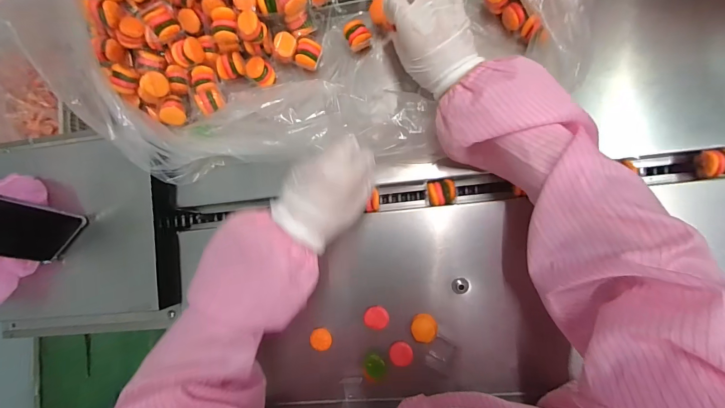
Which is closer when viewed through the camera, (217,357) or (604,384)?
(604,384)

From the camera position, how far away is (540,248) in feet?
1.03

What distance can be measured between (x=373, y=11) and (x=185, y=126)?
11.02 inches

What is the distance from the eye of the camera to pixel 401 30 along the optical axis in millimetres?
347

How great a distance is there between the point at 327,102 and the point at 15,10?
0.29 metres

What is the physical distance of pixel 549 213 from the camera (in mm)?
303

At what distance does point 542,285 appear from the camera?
31.8 cm

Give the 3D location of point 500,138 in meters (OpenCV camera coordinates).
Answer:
(0.130, -0.062, 0.320)

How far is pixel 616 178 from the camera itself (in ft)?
0.92

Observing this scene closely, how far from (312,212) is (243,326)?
11.7cm

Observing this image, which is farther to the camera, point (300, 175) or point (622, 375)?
point (300, 175)

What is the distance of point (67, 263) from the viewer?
44.8 centimetres

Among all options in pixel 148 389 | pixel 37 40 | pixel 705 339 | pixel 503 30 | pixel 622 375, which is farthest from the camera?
pixel 503 30

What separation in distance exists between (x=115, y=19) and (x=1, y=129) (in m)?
1.02

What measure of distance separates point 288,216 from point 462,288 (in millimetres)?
225

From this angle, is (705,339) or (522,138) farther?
(522,138)

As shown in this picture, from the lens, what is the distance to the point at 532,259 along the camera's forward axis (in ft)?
1.05

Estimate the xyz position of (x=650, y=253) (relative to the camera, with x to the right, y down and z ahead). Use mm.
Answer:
(214, 36, 251)

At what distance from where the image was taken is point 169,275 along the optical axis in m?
0.45

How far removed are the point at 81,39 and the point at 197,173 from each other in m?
0.18

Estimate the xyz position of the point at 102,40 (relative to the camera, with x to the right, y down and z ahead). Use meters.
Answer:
(-0.326, -0.205, 0.424)

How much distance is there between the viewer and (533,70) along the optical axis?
314mm

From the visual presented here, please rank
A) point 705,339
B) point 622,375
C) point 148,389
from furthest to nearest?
point 148,389 → point 622,375 → point 705,339
